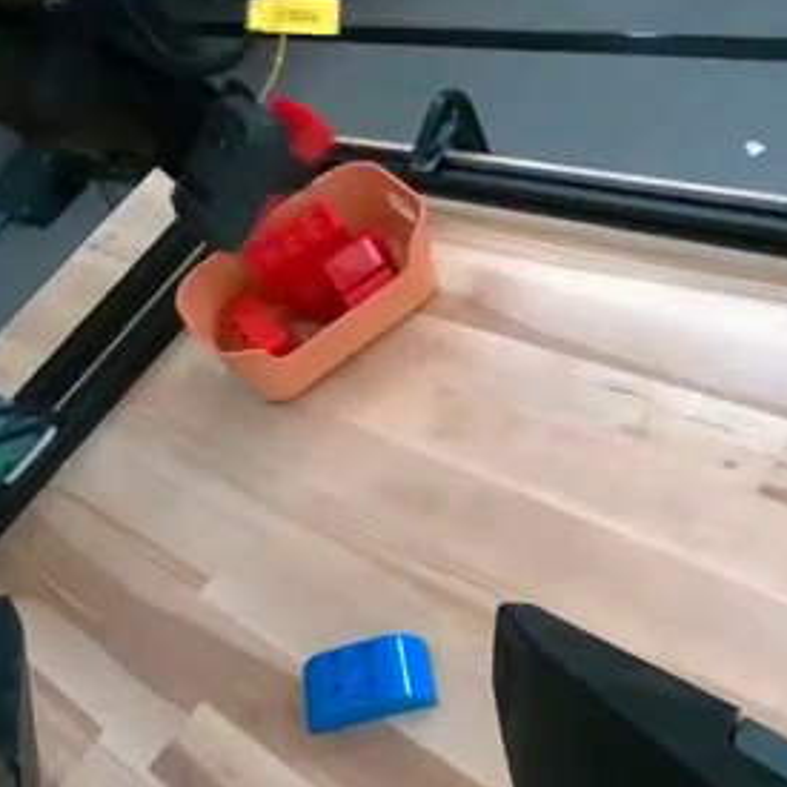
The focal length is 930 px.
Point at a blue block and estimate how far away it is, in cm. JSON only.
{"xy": [370, 679], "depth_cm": 42.7}
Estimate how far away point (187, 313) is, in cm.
58.3
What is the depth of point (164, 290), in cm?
69.4
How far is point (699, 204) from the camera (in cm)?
51.9
